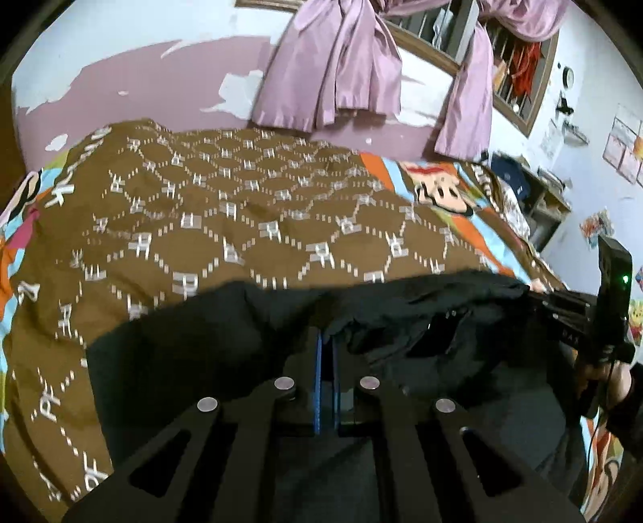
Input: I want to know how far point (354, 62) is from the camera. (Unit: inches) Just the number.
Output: 21.0
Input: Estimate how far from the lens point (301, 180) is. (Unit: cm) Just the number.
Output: 47.0
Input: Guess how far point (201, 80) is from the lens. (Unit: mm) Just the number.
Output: 503
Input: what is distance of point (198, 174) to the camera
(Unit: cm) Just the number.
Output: 40.0
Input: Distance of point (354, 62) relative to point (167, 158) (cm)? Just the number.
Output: 59.0
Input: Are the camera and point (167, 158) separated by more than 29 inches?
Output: No
